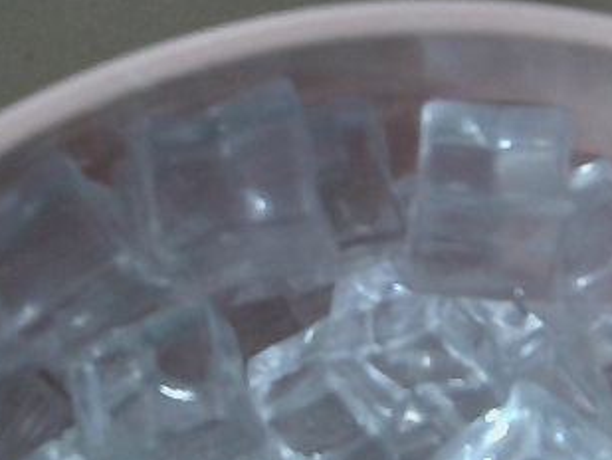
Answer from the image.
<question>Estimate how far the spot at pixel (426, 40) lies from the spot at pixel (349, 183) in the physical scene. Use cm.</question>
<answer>about 3.5 centimeters</answer>
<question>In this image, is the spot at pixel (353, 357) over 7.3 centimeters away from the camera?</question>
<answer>yep</answer>
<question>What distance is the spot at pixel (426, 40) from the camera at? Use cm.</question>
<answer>about 10.2 centimeters</answer>
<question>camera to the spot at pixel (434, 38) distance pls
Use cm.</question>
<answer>about 10.1 centimeters</answer>
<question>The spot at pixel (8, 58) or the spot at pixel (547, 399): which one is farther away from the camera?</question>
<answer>the spot at pixel (8, 58)</answer>
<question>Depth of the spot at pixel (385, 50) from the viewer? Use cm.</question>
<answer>about 10.3 centimeters</answer>
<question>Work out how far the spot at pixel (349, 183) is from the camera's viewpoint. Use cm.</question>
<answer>about 13.3 centimeters</answer>
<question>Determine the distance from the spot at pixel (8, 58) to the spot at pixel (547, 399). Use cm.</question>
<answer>about 12.1 centimeters</answer>
